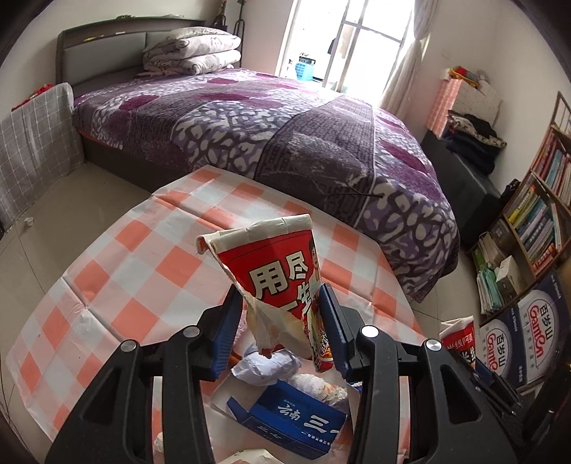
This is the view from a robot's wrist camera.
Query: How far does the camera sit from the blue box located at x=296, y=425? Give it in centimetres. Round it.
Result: It's 17cm away.
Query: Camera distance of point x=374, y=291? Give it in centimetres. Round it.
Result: That's 36cm.
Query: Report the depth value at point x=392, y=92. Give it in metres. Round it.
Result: It's about 1.63m away.
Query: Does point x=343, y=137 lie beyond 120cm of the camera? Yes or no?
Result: No
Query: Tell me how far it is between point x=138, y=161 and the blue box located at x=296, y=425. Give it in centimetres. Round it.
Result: It's about 85cm.
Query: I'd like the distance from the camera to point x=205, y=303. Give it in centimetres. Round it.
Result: 28cm, roughly.
